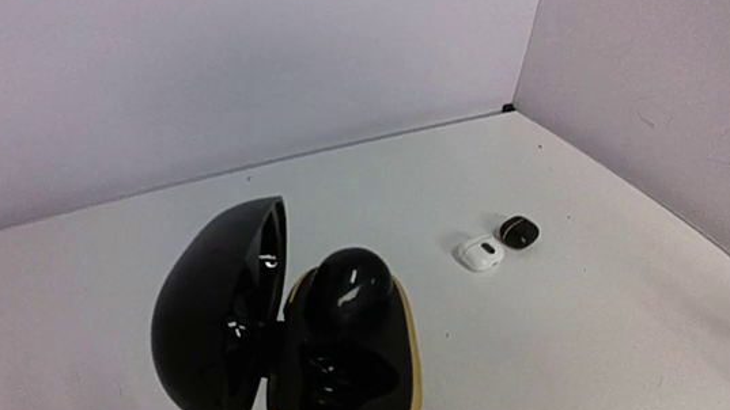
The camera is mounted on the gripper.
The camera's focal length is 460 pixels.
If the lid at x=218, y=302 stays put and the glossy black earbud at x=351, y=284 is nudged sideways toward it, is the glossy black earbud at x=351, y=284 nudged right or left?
left
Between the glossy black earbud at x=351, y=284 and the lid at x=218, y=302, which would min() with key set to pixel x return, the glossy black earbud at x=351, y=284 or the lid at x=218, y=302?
the lid
